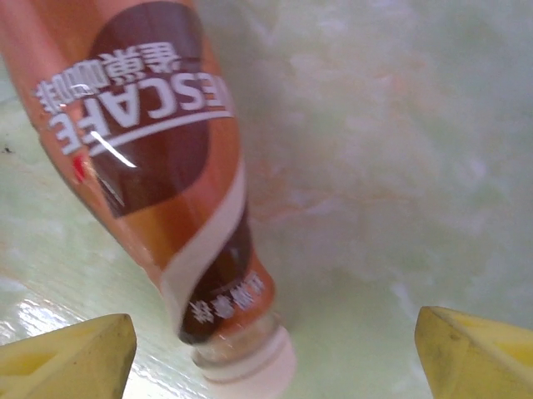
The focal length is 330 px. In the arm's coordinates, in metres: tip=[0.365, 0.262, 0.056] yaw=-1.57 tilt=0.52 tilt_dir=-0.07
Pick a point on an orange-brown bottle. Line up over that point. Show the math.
Orange-brown bottle: at (158, 166)
Spot straight below the gripper: (273, 318)
Offset right in the image ≈ -0.028 m
Offset up in the image ≈ 0.043 m
Image right, in the arm's axes = (cos(yaw), sin(yaw)) = (cos(-1.57), sin(-1.57)) = (0.001, -1.000)
Image up, in the arm's axes = (-sin(yaw), cos(yaw)) = (1.000, 0.001)
Move = offset right × image right + offset up × image up = -0.028 × (0.001, -1.000) + 0.043 × (1.000, 0.001) = (0.043, 0.028) m
Target = tip + move = (0.365, 0.262) + (0.043, 0.028) = (0.408, 0.290) m
Length of the move = √(0.043² + 0.028²) = 0.051 m
Lined up before the move (within 0.02 m)? 0.051 ≥ 0.02, so no
